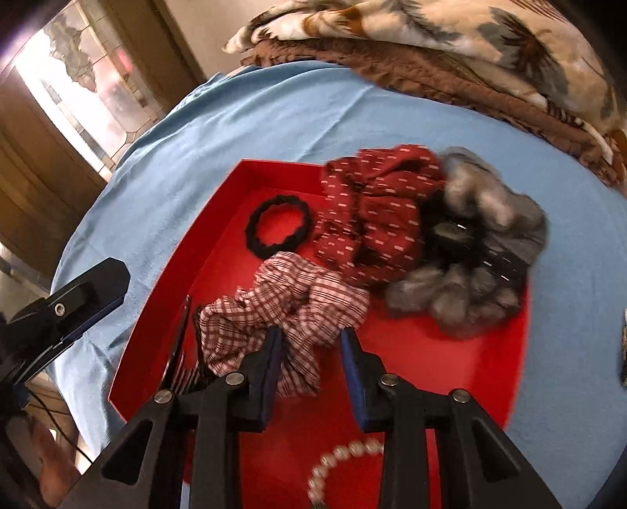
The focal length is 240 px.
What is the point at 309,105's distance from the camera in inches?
11.30

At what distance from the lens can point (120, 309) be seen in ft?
0.62

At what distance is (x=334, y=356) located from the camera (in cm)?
13.7

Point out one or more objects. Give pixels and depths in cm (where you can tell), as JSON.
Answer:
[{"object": "grey furry scrunchie", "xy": [482, 281], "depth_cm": 10.5}, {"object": "red dotted scrunchie", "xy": [376, 219], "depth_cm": 10.8}, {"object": "checked scrunchie", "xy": [290, 309], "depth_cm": 12.7}, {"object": "black ring tie", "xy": [278, 226]}, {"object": "pearl bracelet", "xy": [345, 457]}]

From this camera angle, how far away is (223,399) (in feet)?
0.21

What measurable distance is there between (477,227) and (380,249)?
58mm

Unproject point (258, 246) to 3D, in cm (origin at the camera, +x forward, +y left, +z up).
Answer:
(17.9, 3.8, 1.8)

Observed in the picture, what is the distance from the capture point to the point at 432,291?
0.387ft

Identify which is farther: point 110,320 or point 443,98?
point 443,98

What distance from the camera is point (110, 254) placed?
24.1 cm

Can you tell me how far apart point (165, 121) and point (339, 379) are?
0.55 meters

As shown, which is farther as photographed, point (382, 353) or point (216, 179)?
point (216, 179)

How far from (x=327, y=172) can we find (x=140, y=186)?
12.96 inches

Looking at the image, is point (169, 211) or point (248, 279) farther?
point (169, 211)

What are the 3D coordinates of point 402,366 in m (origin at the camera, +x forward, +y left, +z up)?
(0.126, -0.055, -0.057)

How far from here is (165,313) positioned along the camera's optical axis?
0.16m

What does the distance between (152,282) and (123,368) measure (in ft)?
0.30

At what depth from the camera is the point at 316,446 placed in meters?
0.11
